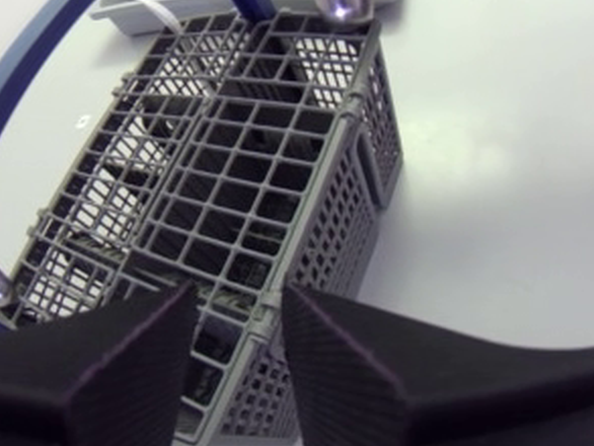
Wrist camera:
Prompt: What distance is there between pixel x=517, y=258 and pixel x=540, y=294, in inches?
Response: Roughly 1.1 inches in a straight line.

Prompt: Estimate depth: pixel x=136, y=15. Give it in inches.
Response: About 17.9 inches from the camera.

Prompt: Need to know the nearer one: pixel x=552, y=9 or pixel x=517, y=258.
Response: Pixel x=517, y=258, by the look of it.

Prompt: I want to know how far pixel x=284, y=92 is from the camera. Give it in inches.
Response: The depth is 8.9 inches.

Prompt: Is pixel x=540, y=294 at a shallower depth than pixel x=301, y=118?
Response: No

